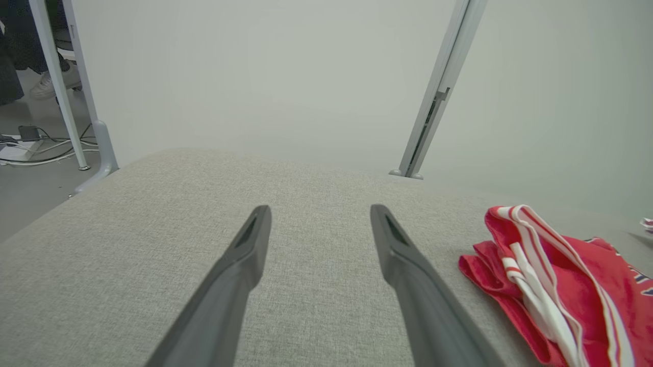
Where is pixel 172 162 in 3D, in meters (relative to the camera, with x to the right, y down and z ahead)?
(-0.246, -0.050, 0.388)

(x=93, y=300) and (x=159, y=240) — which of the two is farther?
(x=159, y=240)

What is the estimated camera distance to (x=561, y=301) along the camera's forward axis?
187 millimetres

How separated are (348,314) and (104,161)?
1060mm

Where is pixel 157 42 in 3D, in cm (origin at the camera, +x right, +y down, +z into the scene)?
(-46.8, -41.9, 66.2)

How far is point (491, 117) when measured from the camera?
717 millimetres

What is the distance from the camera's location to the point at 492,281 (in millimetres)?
228

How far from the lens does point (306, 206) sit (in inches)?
12.48

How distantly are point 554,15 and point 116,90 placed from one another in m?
1.230

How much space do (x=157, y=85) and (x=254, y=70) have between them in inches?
11.98

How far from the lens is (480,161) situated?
0.790 m

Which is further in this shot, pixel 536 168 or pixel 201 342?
pixel 536 168

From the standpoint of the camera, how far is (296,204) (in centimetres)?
31.6

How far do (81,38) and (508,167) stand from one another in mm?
1342

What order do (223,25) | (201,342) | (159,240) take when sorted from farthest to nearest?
(223,25) → (159,240) → (201,342)

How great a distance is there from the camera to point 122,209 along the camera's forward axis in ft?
0.891

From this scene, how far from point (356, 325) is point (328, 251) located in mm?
80

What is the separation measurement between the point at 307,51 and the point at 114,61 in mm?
570

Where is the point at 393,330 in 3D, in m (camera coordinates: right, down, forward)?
(0.051, 0.106, 0.192)

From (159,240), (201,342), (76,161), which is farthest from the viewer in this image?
(76,161)

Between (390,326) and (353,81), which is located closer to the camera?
(390,326)

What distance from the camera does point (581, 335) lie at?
6.74 inches

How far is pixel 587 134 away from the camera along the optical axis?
720 mm
